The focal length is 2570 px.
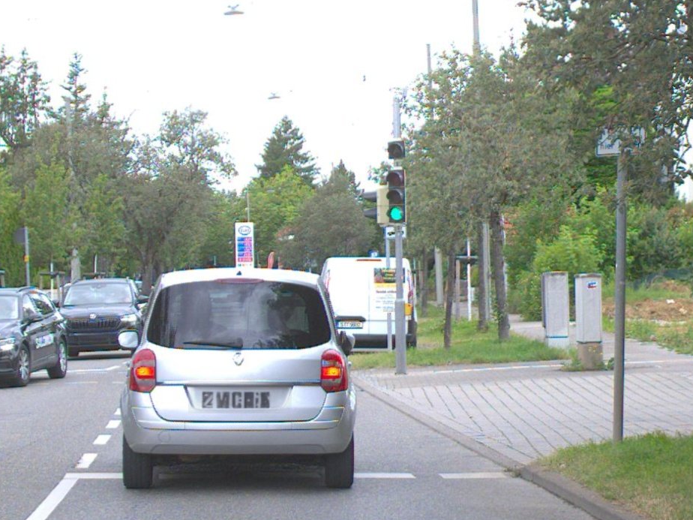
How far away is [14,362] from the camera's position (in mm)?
37173

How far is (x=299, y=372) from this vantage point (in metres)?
17.4

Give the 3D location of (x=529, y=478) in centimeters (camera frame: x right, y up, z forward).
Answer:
(139, -164, 1945)

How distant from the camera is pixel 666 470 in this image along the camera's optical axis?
17.7 meters

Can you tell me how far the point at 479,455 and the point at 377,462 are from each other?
4.22ft

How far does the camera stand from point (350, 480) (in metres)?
17.7

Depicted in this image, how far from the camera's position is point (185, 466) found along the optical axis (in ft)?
58.8

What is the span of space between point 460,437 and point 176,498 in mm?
7571

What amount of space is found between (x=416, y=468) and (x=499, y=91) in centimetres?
2975

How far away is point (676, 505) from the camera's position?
15.6 metres

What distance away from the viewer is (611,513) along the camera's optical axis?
16.3 meters

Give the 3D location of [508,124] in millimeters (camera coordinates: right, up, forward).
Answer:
(2858, 2375, 45208)

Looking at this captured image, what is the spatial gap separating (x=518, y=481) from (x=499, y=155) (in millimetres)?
30079

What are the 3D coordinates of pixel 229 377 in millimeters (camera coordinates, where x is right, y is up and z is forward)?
(-790, -791, 17320)

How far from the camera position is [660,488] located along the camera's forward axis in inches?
661

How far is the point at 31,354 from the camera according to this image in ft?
122
